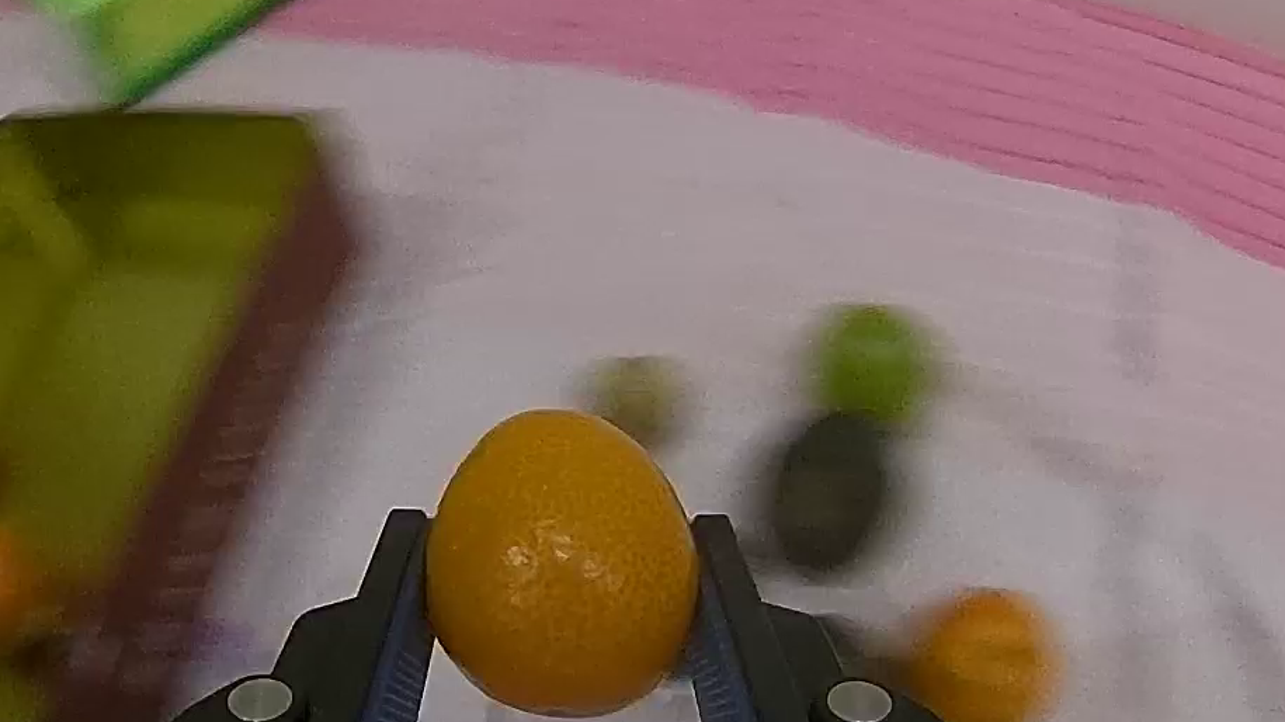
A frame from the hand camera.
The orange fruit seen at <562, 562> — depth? Approximately 10 centimetres
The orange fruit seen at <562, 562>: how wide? Approximately 3 centimetres
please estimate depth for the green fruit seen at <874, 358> Approximately 21 centimetres
